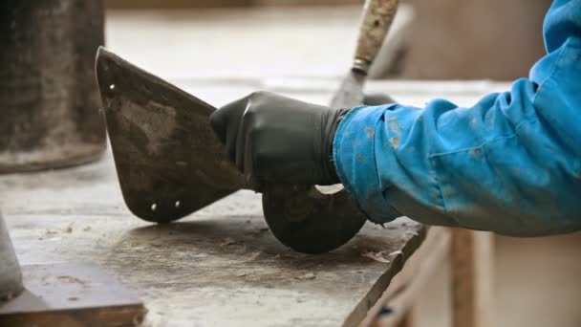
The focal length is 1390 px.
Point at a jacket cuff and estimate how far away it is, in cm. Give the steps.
Pixel: (362, 162)
Edges: (354, 108), (372, 221)
Apparent size = sqrt((372 - 354)^2 + (221 - 108)^2) = 114 px
Physical size ≈ 9.6 cm
Depth = focal length * physical size / apparent size = 1390 * 9.6 / 114 = 117.1 cm
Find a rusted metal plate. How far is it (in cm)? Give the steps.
Pixel: (161, 143)
Edges: (101, 48), (201, 207)
Apparent size = sqrt((201 - 101)^2 + (207 - 48)^2) = 188 px
Physical size ≈ 17.4 cm
Depth = focal length * physical size / apparent size = 1390 * 17.4 / 188 = 128.6 cm
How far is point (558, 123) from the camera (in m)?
1.07
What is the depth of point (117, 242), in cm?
129.2
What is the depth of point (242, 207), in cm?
141.8
